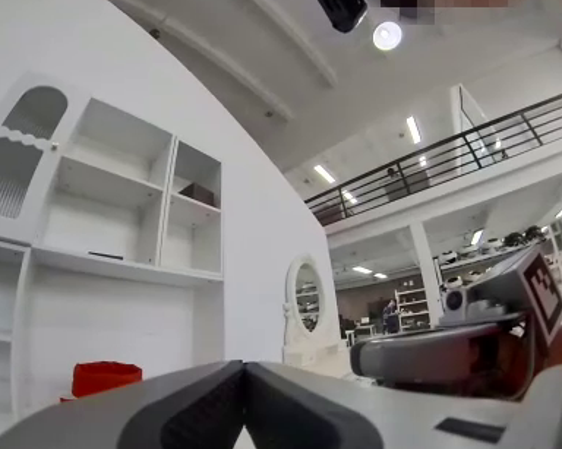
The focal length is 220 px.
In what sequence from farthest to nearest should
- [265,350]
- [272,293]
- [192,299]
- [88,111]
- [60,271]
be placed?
[272,293]
[265,350]
[192,299]
[88,111]
[60,271]

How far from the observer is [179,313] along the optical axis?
0.86 metres

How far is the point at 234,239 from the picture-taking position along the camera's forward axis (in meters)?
1.32

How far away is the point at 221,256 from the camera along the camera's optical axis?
871 mm

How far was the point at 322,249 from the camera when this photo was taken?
2.36 m

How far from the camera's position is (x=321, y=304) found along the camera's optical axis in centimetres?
194.4

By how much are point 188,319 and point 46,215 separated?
2.379 feet

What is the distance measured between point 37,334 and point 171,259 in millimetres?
619

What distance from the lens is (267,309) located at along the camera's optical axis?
133.4 centimetres

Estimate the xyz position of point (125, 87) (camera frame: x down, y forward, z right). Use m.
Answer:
(-0.860, 1.017, -0.856)

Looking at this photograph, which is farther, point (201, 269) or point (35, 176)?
point (201, 269)

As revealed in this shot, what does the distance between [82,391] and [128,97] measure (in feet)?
4.64

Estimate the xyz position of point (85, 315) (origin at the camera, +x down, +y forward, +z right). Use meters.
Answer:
(0.309, 0.542, -0.680)

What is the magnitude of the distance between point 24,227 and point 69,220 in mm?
292

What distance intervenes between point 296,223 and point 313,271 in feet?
1.52

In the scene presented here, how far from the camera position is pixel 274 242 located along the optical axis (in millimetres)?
1656

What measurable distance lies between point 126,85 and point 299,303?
6.206 ft

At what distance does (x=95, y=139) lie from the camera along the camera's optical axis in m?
0.74

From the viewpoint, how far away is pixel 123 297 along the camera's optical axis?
0.68m

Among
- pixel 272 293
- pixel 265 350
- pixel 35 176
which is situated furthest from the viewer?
pixel 272 293

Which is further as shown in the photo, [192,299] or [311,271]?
[311,271]

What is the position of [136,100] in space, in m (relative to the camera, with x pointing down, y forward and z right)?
(-0.768, 1.055, -0.790)

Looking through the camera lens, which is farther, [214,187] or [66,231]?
[214,187]
